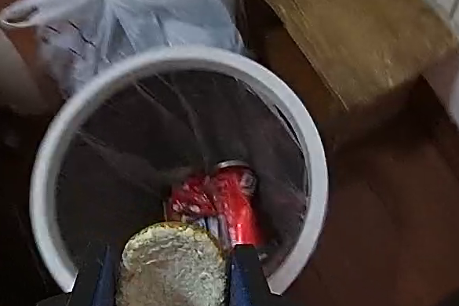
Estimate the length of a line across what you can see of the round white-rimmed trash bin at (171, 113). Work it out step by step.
Actual size: about 25.1 cm
Edges: (34, 167), (327, 170)
Size in the image = sqrt((327 - 34)^2 + (170 - 167)^2) = 293 px
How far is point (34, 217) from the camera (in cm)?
40.4
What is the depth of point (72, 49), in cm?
65.3
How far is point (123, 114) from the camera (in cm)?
47.9
